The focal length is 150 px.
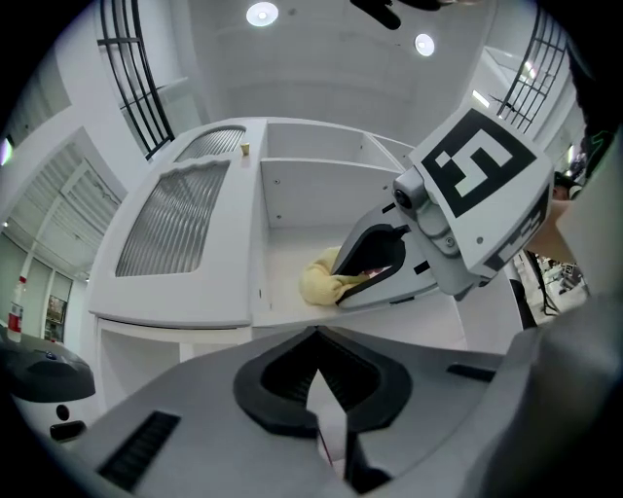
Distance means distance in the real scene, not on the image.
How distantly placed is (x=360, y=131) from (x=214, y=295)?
28.41 inches

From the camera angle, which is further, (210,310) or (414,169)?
(210,310)

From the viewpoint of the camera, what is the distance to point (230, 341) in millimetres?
122

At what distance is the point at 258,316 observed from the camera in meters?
0.146

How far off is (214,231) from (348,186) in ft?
1.132

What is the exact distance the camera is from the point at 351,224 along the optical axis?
1.791 ft

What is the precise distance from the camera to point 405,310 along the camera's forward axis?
42.7 centimetres

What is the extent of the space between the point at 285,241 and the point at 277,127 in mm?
432

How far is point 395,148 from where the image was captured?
0.552 metres

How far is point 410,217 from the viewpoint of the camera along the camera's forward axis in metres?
0.106

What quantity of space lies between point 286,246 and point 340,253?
31.9 centimetres

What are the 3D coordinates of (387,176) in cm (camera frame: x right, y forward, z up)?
(20.9, 36.4, 21.2)

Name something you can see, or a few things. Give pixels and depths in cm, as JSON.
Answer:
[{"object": "cloth", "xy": [320, 283], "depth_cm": 15.6}]

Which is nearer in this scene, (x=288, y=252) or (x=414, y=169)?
(x=414, y=169)

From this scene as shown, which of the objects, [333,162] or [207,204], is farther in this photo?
[333,162]

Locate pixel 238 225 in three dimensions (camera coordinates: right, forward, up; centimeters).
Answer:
(-9.8, 17.9, 3.4)

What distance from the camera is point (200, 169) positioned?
0.244 metres

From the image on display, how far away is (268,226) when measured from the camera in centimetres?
43.2
